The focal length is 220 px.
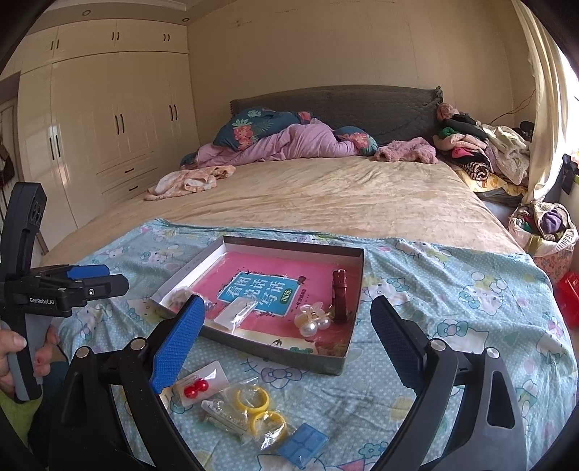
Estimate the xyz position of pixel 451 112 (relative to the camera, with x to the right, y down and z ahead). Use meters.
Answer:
(1.348, -1.031, 1.237)

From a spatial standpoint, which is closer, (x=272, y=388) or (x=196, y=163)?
(x=272, y=388)

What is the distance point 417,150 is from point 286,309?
4.331ft

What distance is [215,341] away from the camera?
271 mm

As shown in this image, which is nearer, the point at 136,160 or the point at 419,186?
the point at 419,186

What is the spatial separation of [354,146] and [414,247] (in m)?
1.196

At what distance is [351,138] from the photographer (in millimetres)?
1370

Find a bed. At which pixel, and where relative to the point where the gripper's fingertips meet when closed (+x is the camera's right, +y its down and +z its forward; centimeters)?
(325, 195), offset (12.9, -18.0, 60.9)

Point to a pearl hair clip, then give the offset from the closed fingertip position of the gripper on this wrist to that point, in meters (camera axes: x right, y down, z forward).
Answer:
(312, 320), offset (0.030, 0.066, 0.133)

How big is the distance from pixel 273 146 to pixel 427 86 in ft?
5.407

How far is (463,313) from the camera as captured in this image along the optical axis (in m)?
0.244

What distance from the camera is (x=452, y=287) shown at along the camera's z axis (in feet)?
0.973

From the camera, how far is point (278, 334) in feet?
0.904

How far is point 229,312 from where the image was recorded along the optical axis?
0.998 feet

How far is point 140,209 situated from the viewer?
0.917m

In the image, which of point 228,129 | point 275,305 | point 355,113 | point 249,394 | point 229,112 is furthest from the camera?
point 229,112

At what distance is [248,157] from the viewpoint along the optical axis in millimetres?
1497

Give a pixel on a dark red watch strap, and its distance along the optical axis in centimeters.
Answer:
(339, 295), 25.7 centimeters

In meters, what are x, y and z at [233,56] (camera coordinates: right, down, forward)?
(-0.651, -2.191, 1.958)

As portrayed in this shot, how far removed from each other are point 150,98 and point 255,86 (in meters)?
1.246
